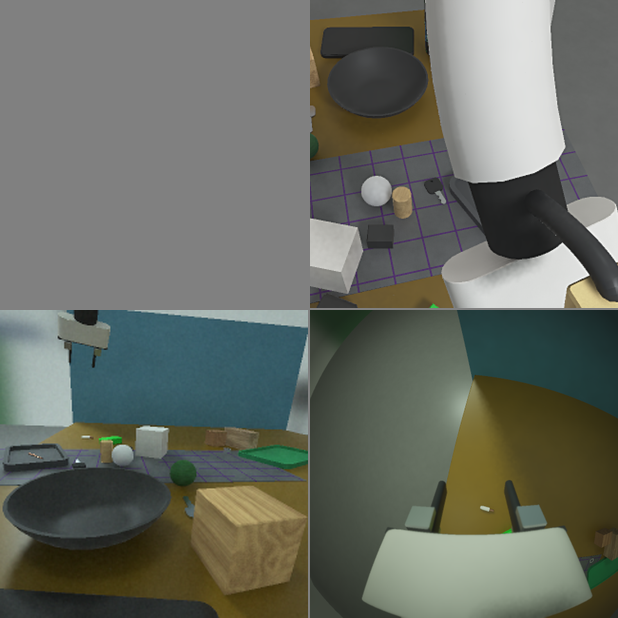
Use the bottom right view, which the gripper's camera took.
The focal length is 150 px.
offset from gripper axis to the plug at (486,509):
Right: 2.5 cm, then down: 16.2 cm
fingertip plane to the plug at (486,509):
12.2 cm
